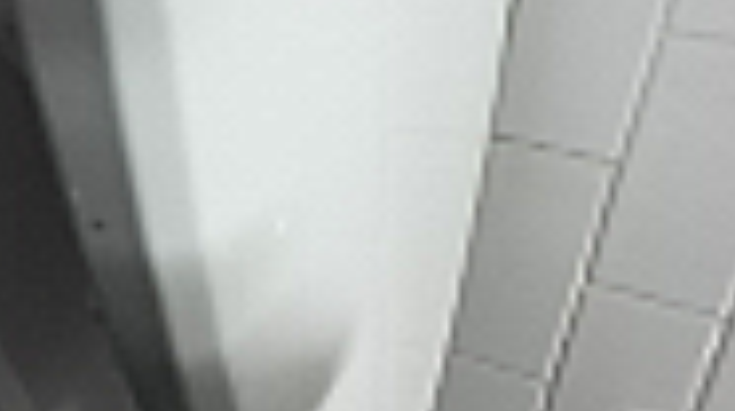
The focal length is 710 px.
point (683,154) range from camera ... 453 millimeters
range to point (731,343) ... 481 millimeters
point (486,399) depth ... 532 millimeters
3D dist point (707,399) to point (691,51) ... 222 millimeters
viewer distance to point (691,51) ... 436 millimeters
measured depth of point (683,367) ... 492 millimeters
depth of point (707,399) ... 496 millimeters
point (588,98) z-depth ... 457 millimeters
